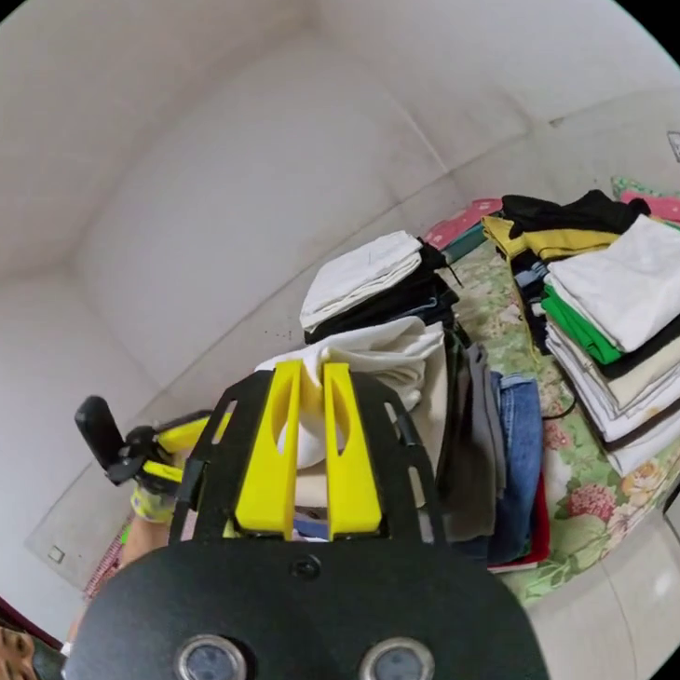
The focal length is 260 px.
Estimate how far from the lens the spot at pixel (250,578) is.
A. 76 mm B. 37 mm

B

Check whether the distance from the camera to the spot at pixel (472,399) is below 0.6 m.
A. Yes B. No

A

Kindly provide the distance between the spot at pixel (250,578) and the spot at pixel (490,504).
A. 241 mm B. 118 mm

A

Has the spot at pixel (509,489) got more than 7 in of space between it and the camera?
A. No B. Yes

B

